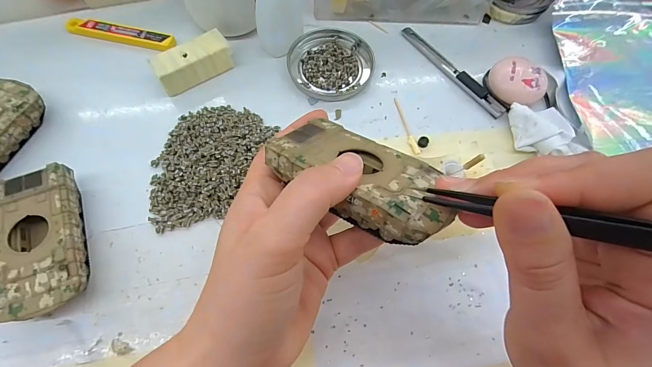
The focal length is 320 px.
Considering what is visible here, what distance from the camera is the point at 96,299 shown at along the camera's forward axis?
8.47 inches

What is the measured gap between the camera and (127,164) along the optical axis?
9.98 inches

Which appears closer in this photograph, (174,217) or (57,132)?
(174,217)

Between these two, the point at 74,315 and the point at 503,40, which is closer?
the point at 74,315

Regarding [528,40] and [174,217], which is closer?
[174,217]

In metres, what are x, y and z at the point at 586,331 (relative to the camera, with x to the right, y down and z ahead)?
(0.084, 0.048, 0.103)

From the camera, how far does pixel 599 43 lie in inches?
11.46

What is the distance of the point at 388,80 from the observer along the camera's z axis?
0.980 ft

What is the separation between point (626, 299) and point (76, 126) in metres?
0.356

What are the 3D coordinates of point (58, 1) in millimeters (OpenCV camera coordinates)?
(-260, -176, 308)

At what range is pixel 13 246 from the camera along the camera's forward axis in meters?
0.209

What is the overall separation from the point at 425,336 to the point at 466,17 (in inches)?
12.32

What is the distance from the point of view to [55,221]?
21.0 cm

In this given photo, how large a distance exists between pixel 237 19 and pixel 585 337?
0.319 meters

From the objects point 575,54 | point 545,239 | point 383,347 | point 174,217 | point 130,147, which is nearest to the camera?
point 545,239

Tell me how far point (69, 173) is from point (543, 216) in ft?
0.933

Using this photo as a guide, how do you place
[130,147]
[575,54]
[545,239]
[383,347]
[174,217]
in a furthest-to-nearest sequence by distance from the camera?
[575,54], [130,147], [174,217], [383,347], [545,239]

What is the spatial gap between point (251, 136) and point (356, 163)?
5.63 inches

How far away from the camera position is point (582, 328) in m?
0.103

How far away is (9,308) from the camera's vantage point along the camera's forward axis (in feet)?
0.633

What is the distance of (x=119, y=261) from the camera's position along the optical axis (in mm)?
225

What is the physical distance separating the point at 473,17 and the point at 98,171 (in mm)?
380

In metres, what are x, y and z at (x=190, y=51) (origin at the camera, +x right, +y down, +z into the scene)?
(-0.116, -0.113, 0.271)
